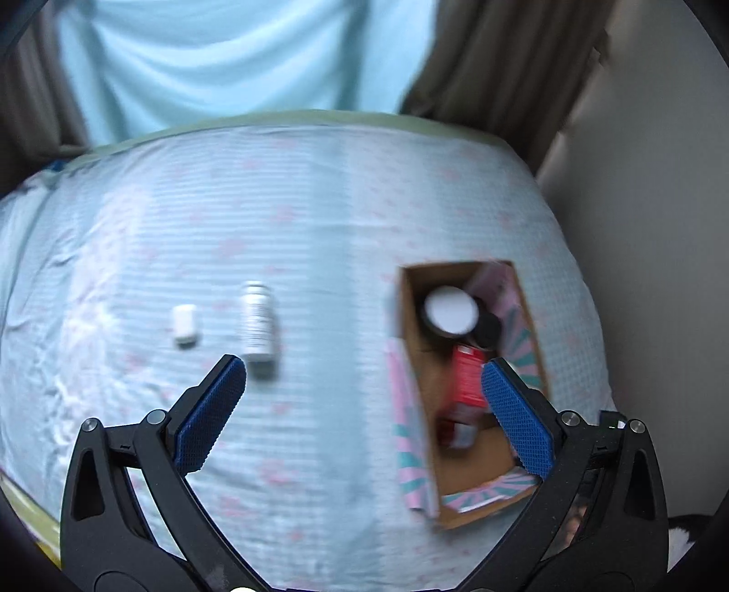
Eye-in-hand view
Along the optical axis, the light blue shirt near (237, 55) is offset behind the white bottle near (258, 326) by 24.5 cm.
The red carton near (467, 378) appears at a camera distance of 31.8 cm.
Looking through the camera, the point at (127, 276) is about 38.1 cm away.
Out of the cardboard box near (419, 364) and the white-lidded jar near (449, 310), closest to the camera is the cardboard box.
